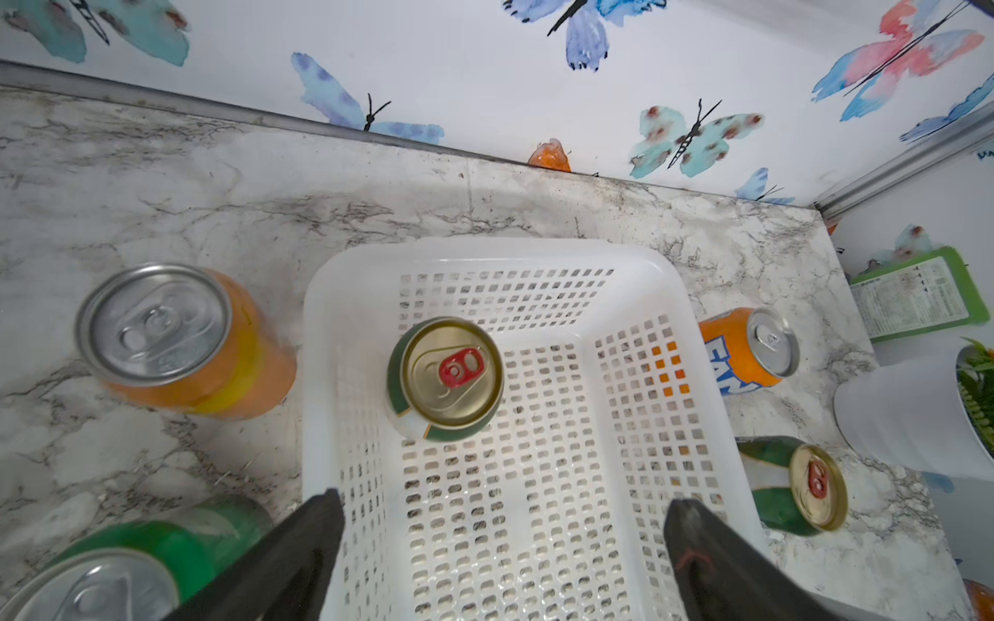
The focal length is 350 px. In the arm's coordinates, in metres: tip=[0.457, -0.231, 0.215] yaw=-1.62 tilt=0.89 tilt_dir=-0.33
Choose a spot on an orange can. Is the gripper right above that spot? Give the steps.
Orange can: pixel (183, 344)
Spot straight below the gripper: (419, 482)
Offset right in the image ≈ -0.120 m
Offset up in the image ≈ 0.058 m
Image right, in the arm's axes = (cos(yaw), sin(yaw)) = (cos(-1.62), sin(-1.62)) = (-0.049, -0.999)
Image up, in the arm's axes = (-sin(yaw), cos(yaw)) = (0.999, -0.049)
Move = offset right × image right + offset up × image up = -0.120 × (-0.049, -0.999) + 0.058 × (0.999, -0.049) = (0.064, 0.117) m
Goal = tip + move = (0.457, -0.231) + (0.064, 0.117) = (0.521, -0.114) m
Distance to move = √(0.064² + 0.117²) = 0.133 m
Lined up (within 0.02 m)? 0.133 ≥ 0.02, so no
